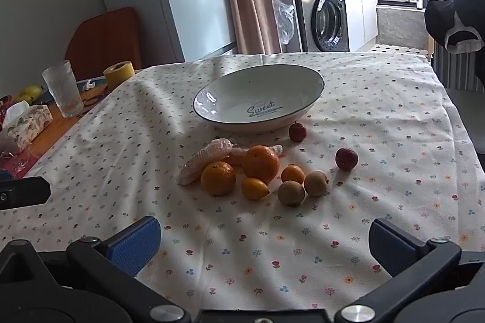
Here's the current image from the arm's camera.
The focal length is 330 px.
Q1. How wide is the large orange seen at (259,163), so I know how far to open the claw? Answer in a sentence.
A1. The large orange seen at (259,163) measures 41 mm across.

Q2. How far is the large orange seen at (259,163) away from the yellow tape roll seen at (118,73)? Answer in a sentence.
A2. The real-world distance between the large orange seen at (259,163) and the yellow tape roll seen at (118,73) is approximately 566 mm.

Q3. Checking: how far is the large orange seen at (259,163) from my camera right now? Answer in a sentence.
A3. The large orange seen at (259,163) lies at roughly 355 mm from the camera.

